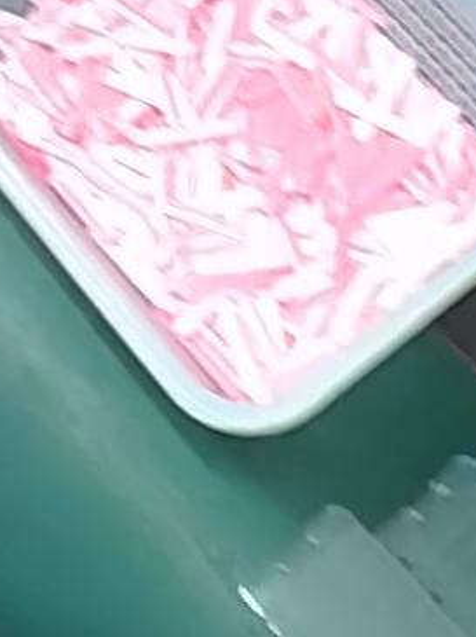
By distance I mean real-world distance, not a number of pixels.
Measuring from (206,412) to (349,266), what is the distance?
0.130 metres

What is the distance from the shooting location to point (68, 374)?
23.27 inches

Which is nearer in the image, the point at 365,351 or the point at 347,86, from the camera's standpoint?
the point at 365,351

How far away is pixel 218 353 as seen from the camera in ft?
1.912

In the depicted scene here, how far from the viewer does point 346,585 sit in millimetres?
543

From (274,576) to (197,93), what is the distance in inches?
10.32

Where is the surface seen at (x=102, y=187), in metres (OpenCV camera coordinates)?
(-0.072, -0.071, 0.607)

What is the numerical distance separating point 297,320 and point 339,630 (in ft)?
0.514

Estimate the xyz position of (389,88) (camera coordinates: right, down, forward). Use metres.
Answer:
(0.086, -0.131, 0.621)

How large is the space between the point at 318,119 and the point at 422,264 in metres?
0.100

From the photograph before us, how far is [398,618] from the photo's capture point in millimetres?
536

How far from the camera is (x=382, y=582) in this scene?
1.775ft

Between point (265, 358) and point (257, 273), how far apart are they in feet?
0.148

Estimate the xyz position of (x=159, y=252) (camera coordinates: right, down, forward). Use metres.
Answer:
(-0.041, -0.035, 0.594)

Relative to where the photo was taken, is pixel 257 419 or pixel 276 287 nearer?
pixel 257 419

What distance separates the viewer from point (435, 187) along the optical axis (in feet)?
1.971

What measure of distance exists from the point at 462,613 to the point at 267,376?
0.153 meters

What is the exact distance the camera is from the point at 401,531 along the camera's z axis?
21.54 inches

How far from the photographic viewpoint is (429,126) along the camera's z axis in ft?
1.986

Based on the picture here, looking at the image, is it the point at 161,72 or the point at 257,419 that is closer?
the point at 257,419

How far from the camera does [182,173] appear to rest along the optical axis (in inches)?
23.81
